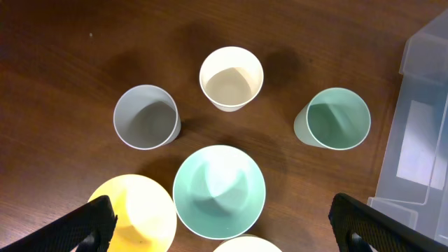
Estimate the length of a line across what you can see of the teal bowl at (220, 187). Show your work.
True span ~ 12.1 cm
Opposite edges: (173, 192), (265, 192)
Apparent span = 265 - 173 = 92 px
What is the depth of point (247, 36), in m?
0.375
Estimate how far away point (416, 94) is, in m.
0.359
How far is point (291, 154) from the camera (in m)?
0.348
